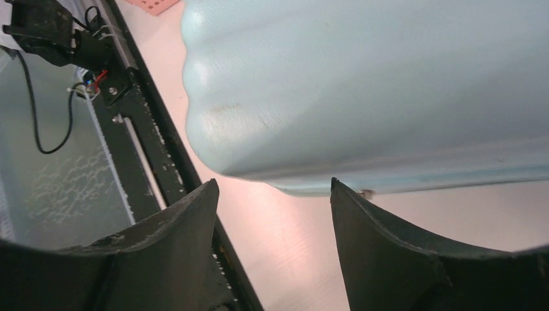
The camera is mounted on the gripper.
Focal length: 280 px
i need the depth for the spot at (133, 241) 2.9 in
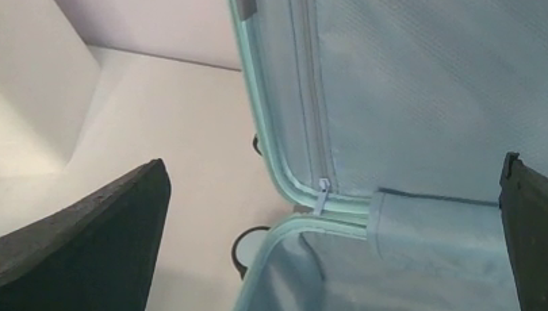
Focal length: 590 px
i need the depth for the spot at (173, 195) 28.6 in
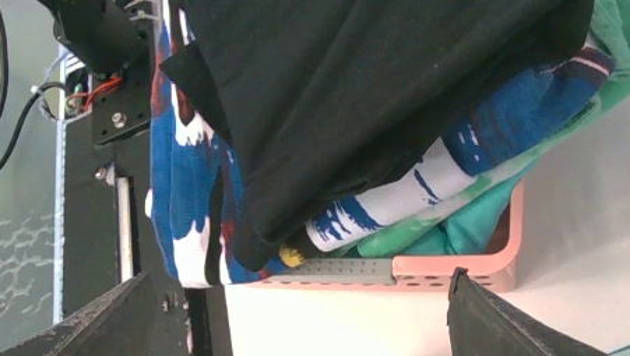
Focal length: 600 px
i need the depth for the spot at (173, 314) 17.8 in
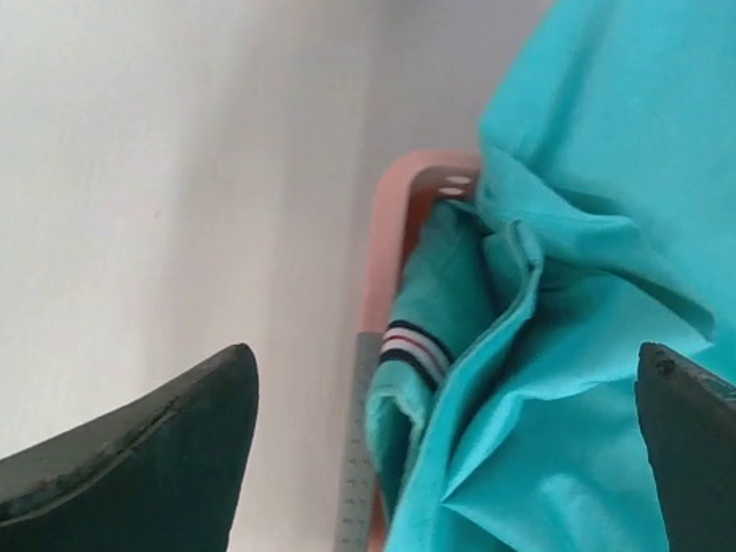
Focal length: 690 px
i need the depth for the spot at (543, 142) 8.8 in
